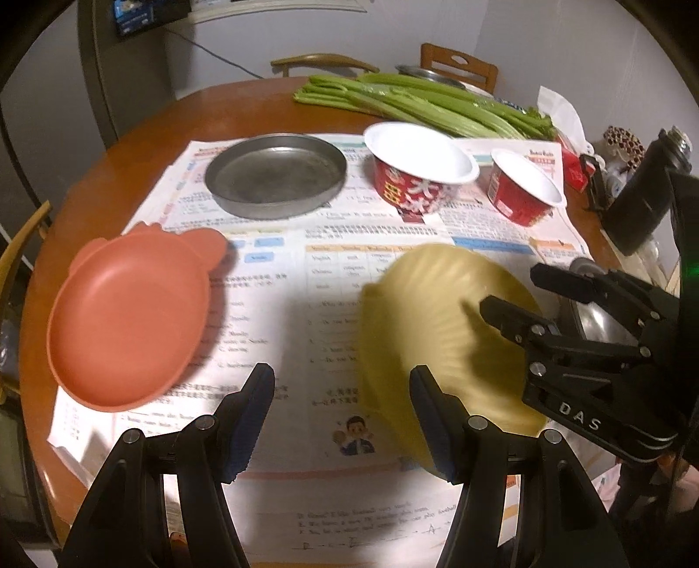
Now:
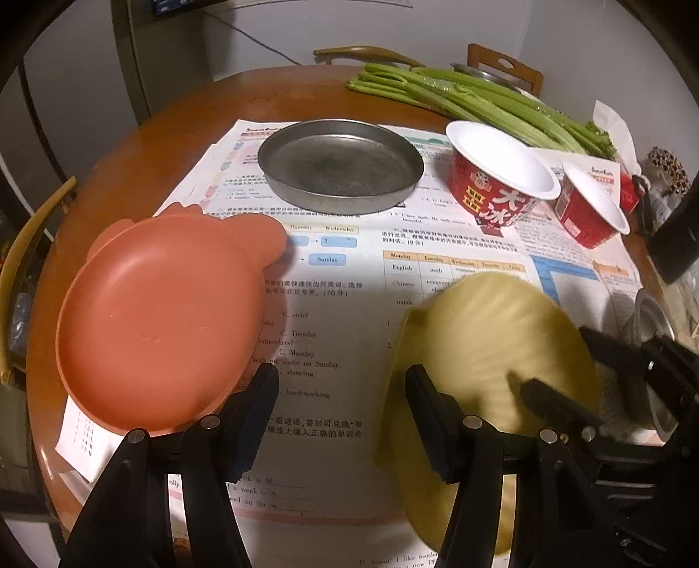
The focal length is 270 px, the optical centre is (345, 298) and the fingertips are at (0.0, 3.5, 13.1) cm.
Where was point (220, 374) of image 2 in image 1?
[184, 358]
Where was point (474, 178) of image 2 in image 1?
[389, 173]
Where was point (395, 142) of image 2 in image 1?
[325, 150]
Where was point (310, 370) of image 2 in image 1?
[245, 346]
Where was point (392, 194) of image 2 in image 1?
[317, 196]
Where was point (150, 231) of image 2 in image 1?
[120, 248]
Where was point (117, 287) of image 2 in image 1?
[96, 296]
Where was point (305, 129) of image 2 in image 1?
[247, 146]
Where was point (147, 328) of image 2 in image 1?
[121, 327]
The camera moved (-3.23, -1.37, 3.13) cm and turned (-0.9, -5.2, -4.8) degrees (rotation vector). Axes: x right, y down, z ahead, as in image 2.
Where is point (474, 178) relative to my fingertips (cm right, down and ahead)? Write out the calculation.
Same point in image 1: (389, 173)
Lens distortion: too large to triangulate
Depth by eye ≈ 16.9 cm
Right of the camera ≈ 9.6 cm
Down from the camera ≈ -8.9 cm
Offset = (right, down, depth) - fingertips = (9.6, -8.9, 16.9) - (0.0, 3.5, 13.1) = (9.6, -12.4, 3.8) cm
Between the fingers? no
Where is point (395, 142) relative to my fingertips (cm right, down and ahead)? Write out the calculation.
Same point in image 1: (325, 150)
Lens distortion: too large to triangulate
Depth by eye ≈ 22.9 cm
Right of the camera ≈ 4.9 cm
Down from the camera ≈ -15.2 cm
Offset = (right, down, depth) - fingertips = (4.9, -15.2, 22.9) - (0.0, 3.5, 13.1) = (4.9, -18.7, 9.8) cm
Between the fingers? no
